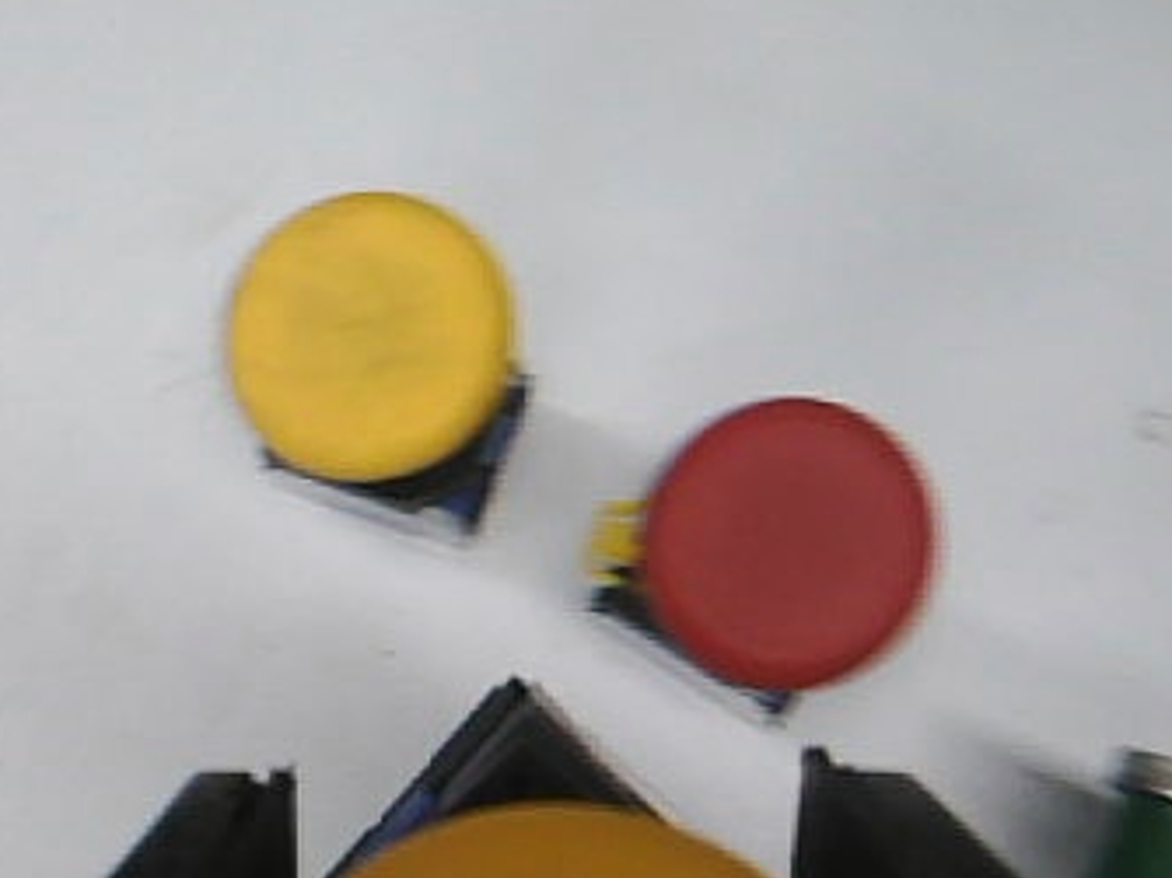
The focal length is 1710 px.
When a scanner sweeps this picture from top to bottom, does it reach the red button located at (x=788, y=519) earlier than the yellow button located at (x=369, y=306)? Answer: no
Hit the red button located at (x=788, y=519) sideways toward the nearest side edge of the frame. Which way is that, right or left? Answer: right
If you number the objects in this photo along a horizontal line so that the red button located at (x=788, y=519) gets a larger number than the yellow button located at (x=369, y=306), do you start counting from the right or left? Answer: left
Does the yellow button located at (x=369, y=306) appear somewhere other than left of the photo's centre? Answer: no
